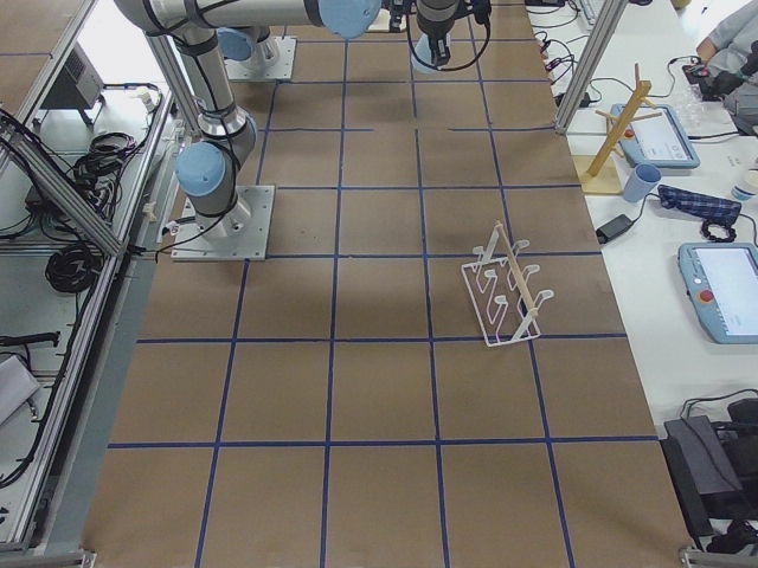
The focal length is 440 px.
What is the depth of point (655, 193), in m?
1.345
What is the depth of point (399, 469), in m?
0.919
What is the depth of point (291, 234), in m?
1.219
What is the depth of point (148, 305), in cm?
111.6
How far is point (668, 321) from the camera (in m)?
1.163
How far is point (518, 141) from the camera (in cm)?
139.3
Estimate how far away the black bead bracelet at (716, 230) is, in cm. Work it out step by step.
Actual span: about 9.5 cm
Opposite edges: (700, 230), (733, 230)
Span in pixels = 733 - 700 = 33 px
Distance from the camera = focal length * actual span / span in pixels = 440 * 9.5 / 33 = 126.7 cm
